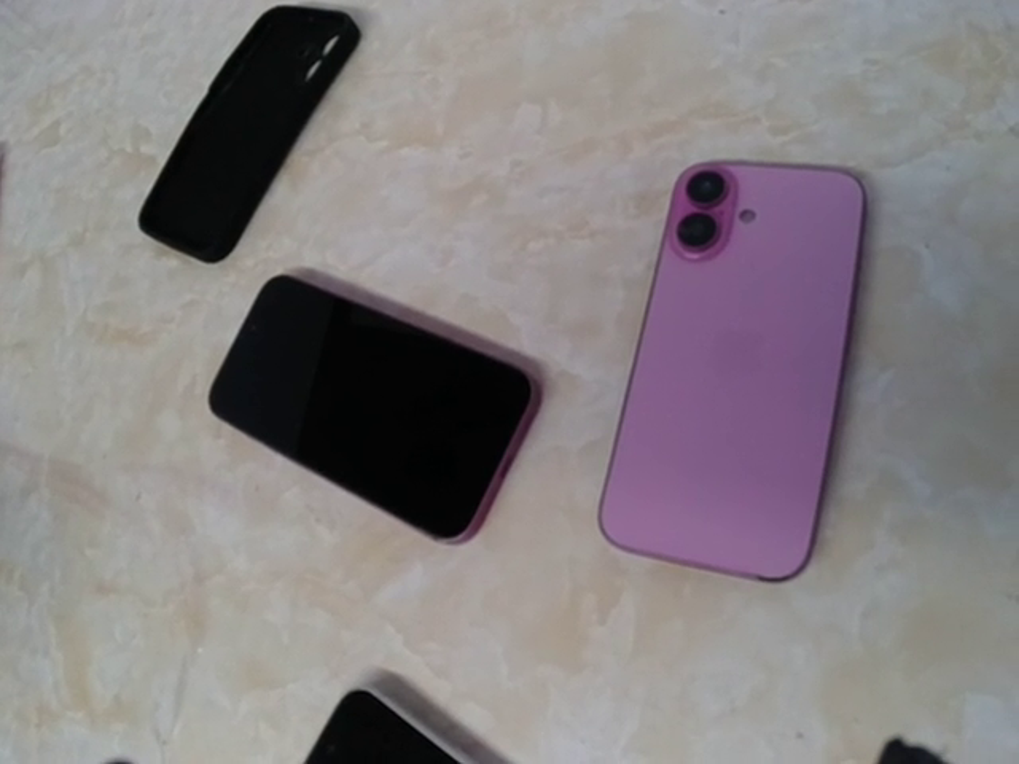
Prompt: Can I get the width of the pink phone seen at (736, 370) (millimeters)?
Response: ~70 millimeters.

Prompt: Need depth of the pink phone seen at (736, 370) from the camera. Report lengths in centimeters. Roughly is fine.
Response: ~27 centimeters.

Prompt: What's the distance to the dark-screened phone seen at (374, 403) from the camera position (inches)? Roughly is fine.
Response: ~13 inches.

